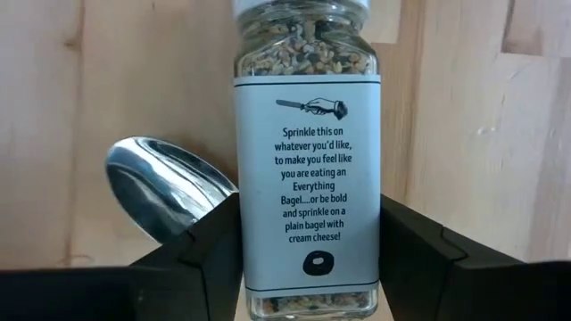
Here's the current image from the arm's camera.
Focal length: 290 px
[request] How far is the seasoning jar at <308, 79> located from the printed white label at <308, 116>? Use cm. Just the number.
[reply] 1.0
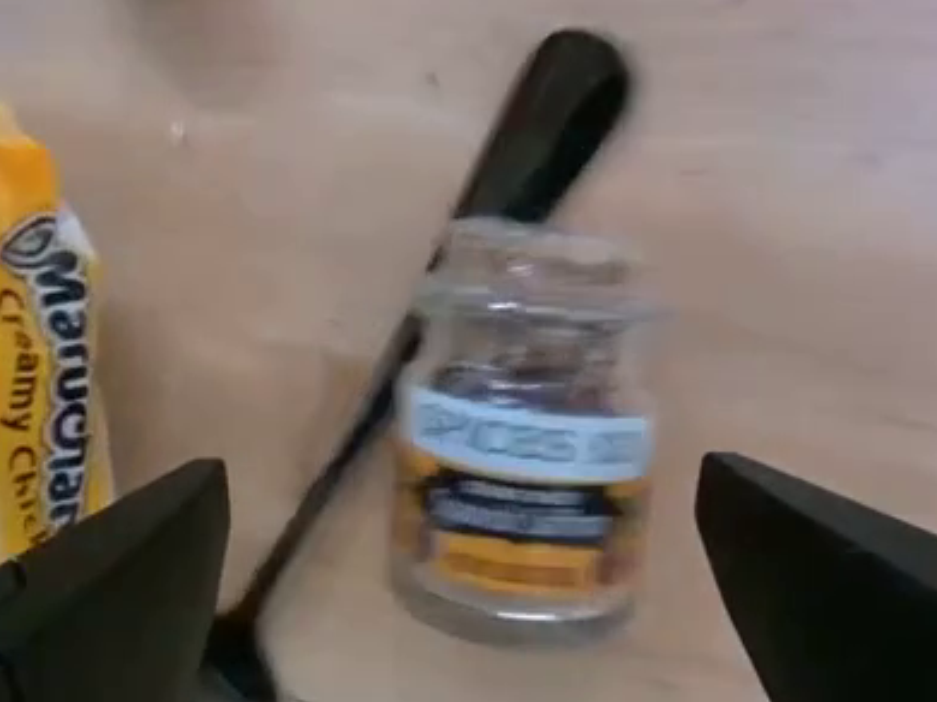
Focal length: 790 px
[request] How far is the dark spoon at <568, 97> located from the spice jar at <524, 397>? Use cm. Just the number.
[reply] 5.6
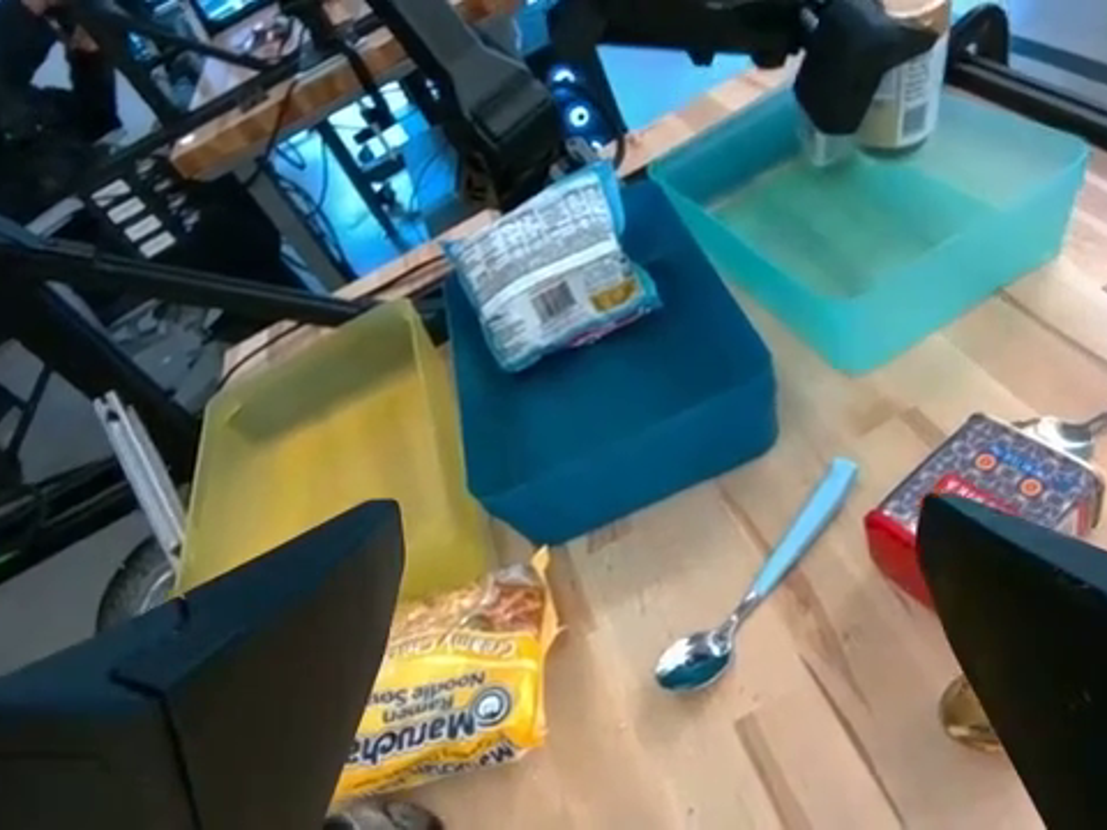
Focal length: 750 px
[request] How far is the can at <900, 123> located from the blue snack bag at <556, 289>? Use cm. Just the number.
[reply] 25.8
